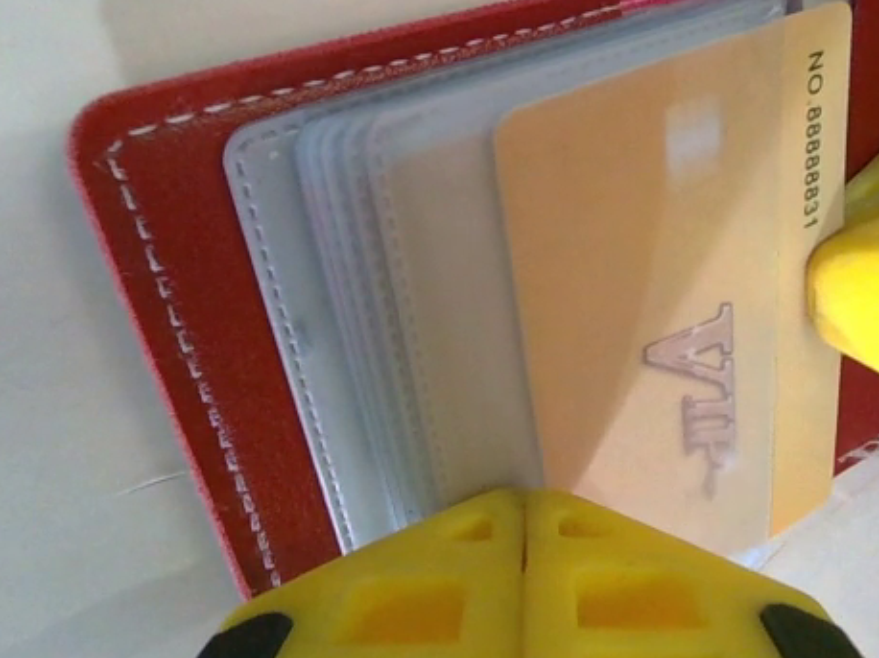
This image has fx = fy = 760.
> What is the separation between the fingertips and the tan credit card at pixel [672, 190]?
4.5 cm.
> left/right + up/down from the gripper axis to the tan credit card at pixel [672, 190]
1.7 cm right and 4.0 cm up.
